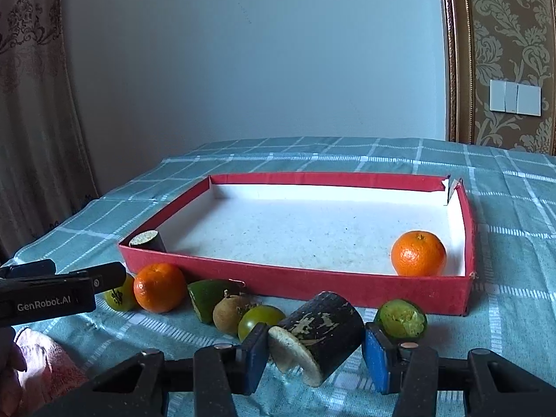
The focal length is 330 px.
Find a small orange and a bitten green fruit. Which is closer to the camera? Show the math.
Small orange: at (417, 253), depth ≈ 23.2 cm
Bitten green fruit: at (402, 320), depth ≈ 18.2 cm
Depths: 18.2 < 23.2
Answer: bitten green fruit
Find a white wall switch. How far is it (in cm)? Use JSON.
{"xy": [514, 97], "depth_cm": 71.7}
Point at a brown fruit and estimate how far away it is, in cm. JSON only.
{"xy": [231, 313], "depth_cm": 20.9}
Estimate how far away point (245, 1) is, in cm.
72.6
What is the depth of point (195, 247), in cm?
32.9
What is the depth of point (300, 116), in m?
0.896
